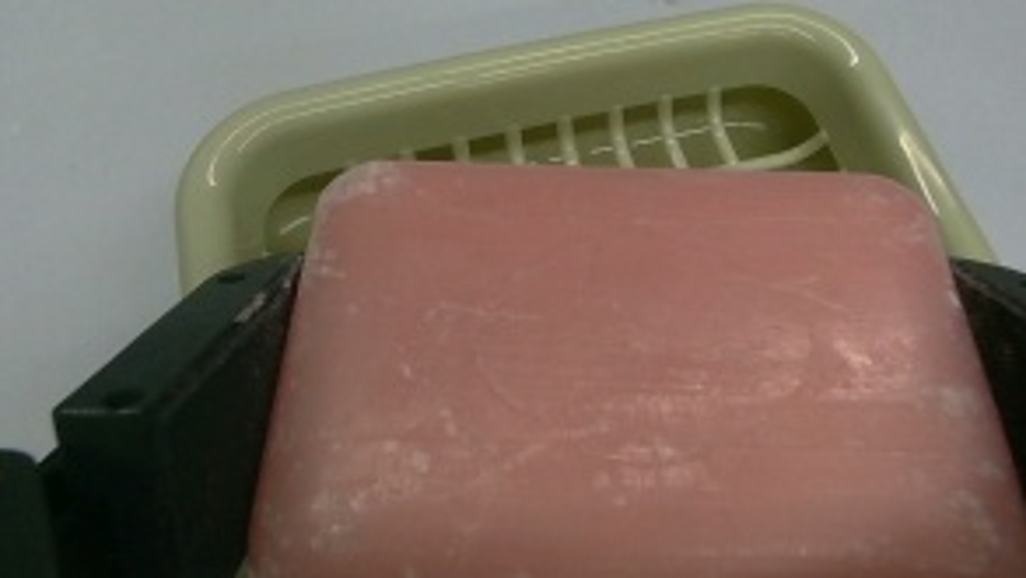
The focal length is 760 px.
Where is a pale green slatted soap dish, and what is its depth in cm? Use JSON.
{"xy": [747, 85], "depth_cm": 14.4}
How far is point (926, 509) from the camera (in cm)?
6.9
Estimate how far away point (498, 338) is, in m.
0.077
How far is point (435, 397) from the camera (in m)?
0.073
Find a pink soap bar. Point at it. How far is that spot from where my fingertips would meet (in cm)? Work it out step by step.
Where the fingertips would meet: at (607, 303), depth ≈ 11.4 cm
Pink soap bar: at (639, 429), depth ≈ 7.2 cm
Forward = object depth - fingertip depth = 7.2 - 11.4 = -4.2 cm
Right of the fingertips ≈ -0.1 cm
Down from the fingertips ≈ 0.9 cm
Total distance = √(forward² + right² + down²) = √((-4.2)² + (-0.1)² + 0.9²) = 4.3 cm
